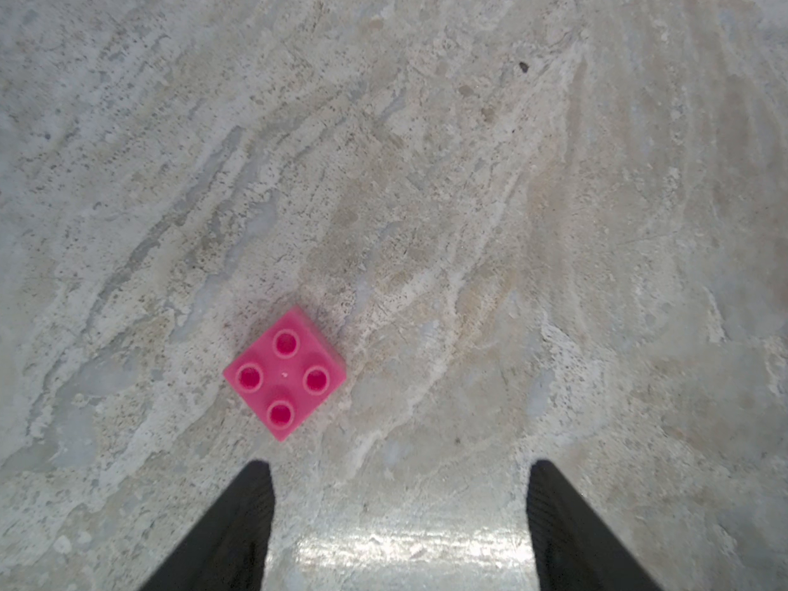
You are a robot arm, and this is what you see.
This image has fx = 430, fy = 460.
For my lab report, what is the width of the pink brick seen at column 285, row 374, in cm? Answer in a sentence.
Side to side, the width of the pink brick seen at column 285, row 374 is about 3.4 cm.
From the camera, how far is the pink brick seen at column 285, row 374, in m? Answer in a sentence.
Measured from the camera, the pink brick seen at column 285, row 374 is 0.153 m away.
